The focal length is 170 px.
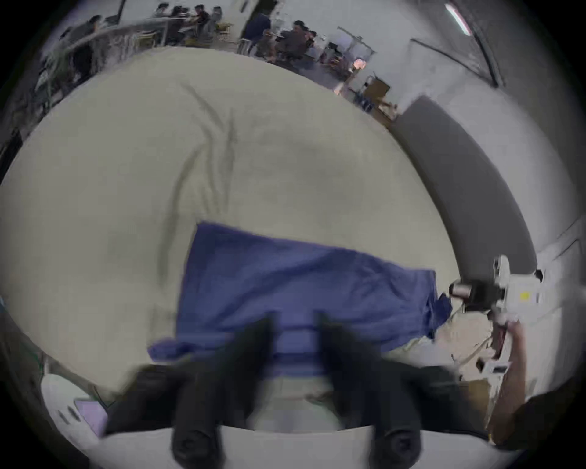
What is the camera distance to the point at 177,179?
189mm

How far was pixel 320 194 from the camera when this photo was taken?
306 mm

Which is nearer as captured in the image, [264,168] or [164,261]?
[164,261]

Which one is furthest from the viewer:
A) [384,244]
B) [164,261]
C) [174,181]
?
[384,244]

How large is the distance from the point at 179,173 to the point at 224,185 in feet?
0.222

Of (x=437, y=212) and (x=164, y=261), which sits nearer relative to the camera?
(x=164, y=261)

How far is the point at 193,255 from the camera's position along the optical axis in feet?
0.541

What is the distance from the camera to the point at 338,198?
326mm

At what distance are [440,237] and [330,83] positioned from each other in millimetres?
5324

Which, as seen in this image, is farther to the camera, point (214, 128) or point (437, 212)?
point (437, 212)

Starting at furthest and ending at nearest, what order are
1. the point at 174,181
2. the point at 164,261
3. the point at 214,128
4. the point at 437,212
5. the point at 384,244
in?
1. the point at 437,212
2. the point at 384,244
3. the point at 214,128
4. the point at 174,181
5. the point at 164,261

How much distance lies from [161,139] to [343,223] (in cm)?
34.3

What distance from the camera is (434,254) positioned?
0.505 metres

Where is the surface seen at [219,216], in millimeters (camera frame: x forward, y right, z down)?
(199, -89, -23)

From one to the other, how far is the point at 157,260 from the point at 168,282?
0.085 feet

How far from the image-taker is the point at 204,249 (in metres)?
0.173

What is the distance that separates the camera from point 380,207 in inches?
15.88

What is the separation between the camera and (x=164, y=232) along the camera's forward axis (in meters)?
0.159

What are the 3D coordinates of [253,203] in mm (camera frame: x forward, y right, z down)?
(230, -55, -43)

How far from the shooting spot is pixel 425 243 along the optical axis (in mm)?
492

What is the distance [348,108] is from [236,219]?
0.987 metres

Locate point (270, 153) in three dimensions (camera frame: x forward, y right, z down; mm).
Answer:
(291, -41, -148)

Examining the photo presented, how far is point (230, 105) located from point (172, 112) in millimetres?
135
